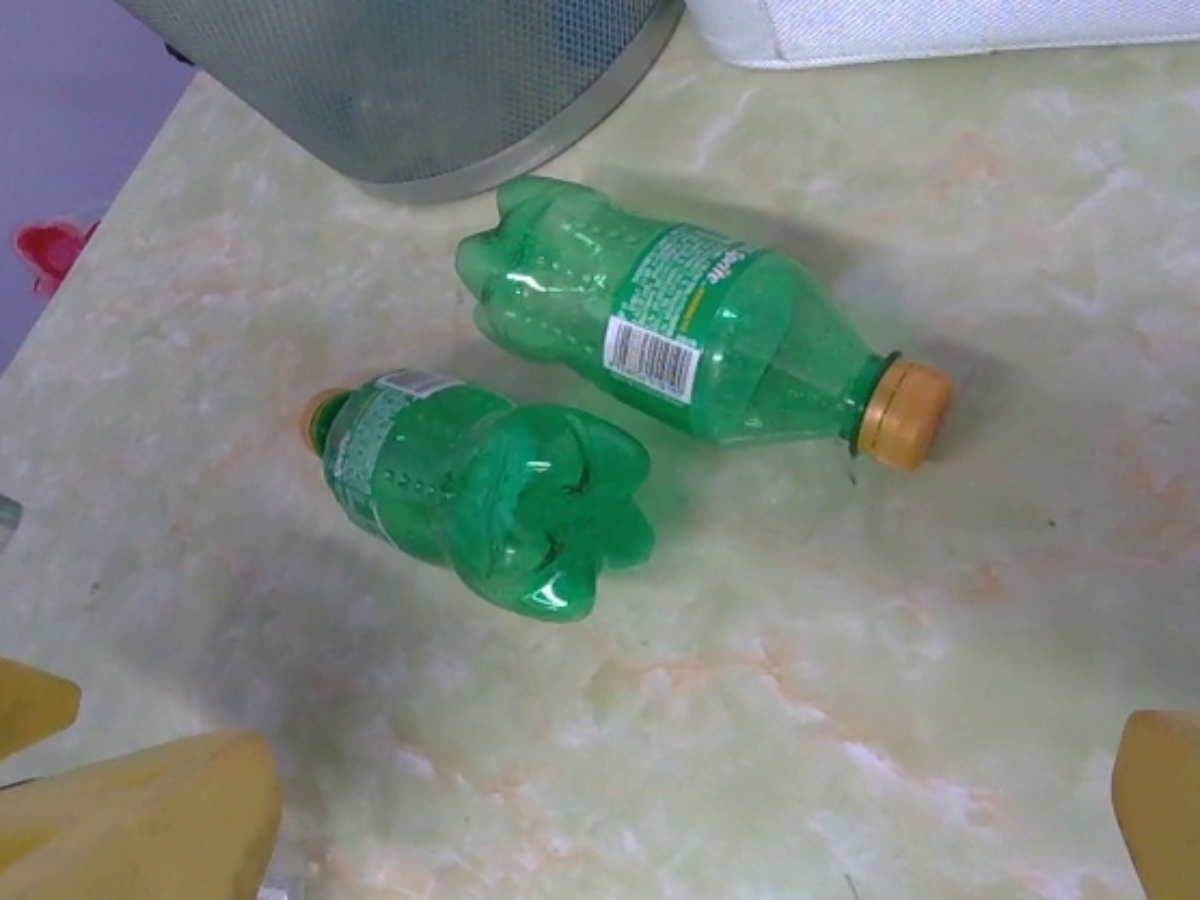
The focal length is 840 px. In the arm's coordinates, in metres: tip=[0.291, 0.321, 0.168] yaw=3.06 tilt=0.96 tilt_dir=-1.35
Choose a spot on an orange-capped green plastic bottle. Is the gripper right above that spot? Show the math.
Orange-capped green plastic bottle: pixel (702, 326)
Where the gripper would land: (923, 810)
Error right in the picture ≈ -0.032 m
Error up in the picture ≈ 0.123 m
Picture right, in the arm's axes = (cos(yaw), sin(yaw)) = (cos(3.06), sin(3.06)) = (-0.997, 0.082)
Picture up, in the arm's axes = (-sin(yaw), cos(yaw)) = (-0.082, -0.997)
Move = error right × picture right + error up × picture up = -0.032 × (-0.997, 0.082) + 0.123 × (-0.082, -0.997) = (0.022, -0.125) m
Target = tip + move = (0.291, 0.321) + (0.022, -0.125) = (0.313, 0.196) m
Distance to move = √(0.022² + (-0.125)²) = 0.127 m
Lined up (within 0.02 m)? 0.127 ≥ 0.02, so no
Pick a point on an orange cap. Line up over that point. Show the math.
Orange cap: pixel (909, 406)
Where the gripper would land: (923, 810)
Error right in the picture ≈ 0.017 m
Error up in the picture ≈ 0.099 m
Picture right, in the arm's axes = (cos(yaw), sin(yaw)) = (cos(3.06), sin(3.06)) = (-0.997, 0.082)
Picture up, in the arm's axes = (-sin(yaw), cos(yaw)) = (-0.082, -0.997)
Move = error right × picture right + error up × picture up = 0.017 × (-0.997, 0.082) + 0.099 × (-0.082, -0.997) = (-0.025, -0.097) m
Target = tip + move = (0.291, 0.321) + (-0.025, -0.097) = (0.266, 0.224) m
Distance to move = √((-0.025)² + (-0.097)²) = 0.100 m
Already lined up (within 0.02 m)? 0.100 ≥ 0.02, so no
